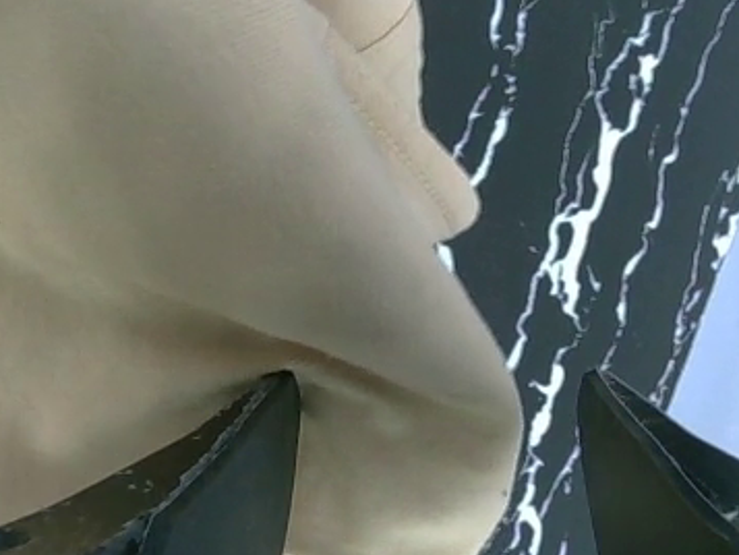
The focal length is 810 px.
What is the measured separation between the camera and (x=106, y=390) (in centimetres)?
14.1

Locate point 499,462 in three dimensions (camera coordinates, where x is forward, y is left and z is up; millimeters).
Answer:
(149, -24, -34)

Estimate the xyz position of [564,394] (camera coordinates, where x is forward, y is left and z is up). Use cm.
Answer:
(27.6, -6.7, -4.1)

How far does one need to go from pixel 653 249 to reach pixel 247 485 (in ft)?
0.72

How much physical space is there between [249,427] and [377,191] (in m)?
0.04

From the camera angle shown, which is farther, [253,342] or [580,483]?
[580,483]

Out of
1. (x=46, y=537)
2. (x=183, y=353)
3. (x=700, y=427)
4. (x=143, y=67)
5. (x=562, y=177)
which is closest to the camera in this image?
(x=46, y=537)

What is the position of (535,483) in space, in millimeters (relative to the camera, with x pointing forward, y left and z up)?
(278, -58, -72)

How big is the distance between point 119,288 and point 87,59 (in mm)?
37

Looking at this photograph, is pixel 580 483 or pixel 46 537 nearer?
pixel 46 537

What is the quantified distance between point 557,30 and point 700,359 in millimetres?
167

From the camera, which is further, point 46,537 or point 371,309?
point 371,309

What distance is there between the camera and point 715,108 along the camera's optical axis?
294 millimetres

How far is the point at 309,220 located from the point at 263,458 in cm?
3.6

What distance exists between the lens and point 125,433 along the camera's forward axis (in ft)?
0.48

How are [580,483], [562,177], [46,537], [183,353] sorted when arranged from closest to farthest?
[46,537] < [183,353] < [562,177] < [580,483]

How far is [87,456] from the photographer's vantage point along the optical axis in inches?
5.68

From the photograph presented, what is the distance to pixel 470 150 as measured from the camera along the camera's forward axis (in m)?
0.22

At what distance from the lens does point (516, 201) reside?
23.9 cm

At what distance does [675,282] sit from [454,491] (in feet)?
0.62

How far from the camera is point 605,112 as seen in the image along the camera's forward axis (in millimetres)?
256

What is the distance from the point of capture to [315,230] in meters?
0.12

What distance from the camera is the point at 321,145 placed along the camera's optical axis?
123 mm
